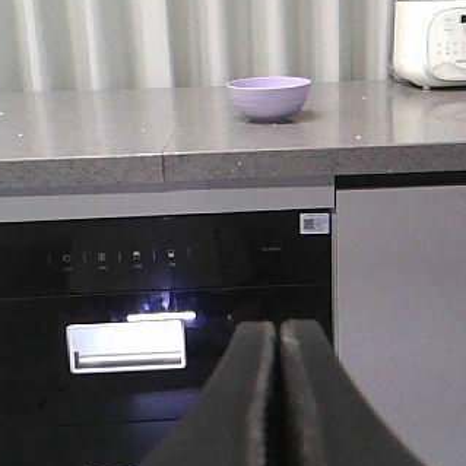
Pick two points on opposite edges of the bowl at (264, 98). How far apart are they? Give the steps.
True size ~ 11.4 cm
Edge pixels: (231, 98), (306, 98)
Apparent size = 306 - 231 = 75 px
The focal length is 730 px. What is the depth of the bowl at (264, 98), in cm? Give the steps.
Depth = focal length * true size / apparent size = 730 * 11.4 / 75 = 111.0 cm
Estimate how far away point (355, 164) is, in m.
0.958
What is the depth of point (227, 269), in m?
1.012
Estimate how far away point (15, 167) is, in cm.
94.7
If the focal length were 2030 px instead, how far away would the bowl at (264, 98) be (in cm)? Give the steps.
Depth = focal length * true size / apparent size = 2030 * 11.4 / 75 = 308.6 cm
